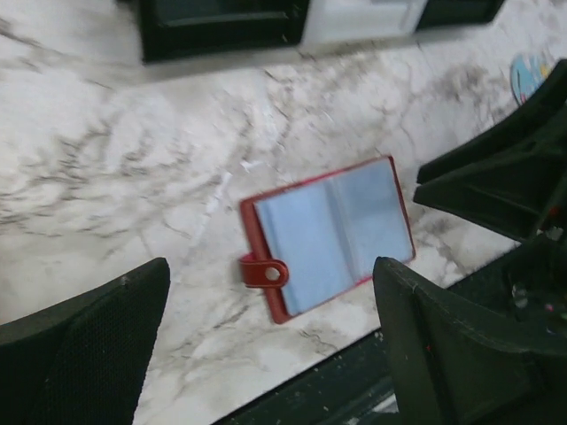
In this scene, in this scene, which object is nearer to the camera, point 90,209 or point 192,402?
point 90,209

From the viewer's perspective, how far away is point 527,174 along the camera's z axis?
239mm

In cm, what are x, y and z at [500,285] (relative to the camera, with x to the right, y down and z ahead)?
(25.2, 8.5, 43.6)

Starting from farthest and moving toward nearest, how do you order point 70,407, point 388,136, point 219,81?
point 388,136 > point 219,81 > point 70,407

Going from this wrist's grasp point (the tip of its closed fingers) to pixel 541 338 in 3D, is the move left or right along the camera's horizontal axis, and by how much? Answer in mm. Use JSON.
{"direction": "right", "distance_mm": 53}

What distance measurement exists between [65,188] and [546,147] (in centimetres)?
29.6

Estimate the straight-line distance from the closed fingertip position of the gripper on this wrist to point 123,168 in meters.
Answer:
0.161

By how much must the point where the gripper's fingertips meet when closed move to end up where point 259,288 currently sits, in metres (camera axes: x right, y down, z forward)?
(-0.013, 0.035, 0.132)

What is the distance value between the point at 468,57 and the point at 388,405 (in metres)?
0.377

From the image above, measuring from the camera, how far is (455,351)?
0.260 ft

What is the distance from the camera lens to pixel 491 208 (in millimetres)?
261

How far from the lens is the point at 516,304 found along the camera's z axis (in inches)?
17.20

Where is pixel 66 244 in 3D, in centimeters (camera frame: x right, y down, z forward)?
(-13.8, 2.1, 24.5)

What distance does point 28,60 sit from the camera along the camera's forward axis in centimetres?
24.0

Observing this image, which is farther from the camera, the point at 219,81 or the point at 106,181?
the point at 219,81

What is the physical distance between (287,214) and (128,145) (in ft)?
0.414

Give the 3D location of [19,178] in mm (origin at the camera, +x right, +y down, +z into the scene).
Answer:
(-161, -21, 235)

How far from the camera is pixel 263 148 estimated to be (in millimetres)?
309

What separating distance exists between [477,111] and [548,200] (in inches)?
8.84

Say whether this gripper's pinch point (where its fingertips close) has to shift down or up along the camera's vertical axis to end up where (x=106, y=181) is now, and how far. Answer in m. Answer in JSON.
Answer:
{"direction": "up", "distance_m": 0.041}

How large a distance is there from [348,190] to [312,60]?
11.7 centimetres

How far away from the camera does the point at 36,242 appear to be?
0.780ft

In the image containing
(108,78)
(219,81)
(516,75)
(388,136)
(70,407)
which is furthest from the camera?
(516,75)

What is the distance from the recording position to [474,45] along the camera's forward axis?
1.408 ft

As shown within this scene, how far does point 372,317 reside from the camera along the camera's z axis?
352 mm

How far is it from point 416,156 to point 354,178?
85mm

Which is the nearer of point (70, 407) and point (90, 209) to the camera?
point (70, 407)
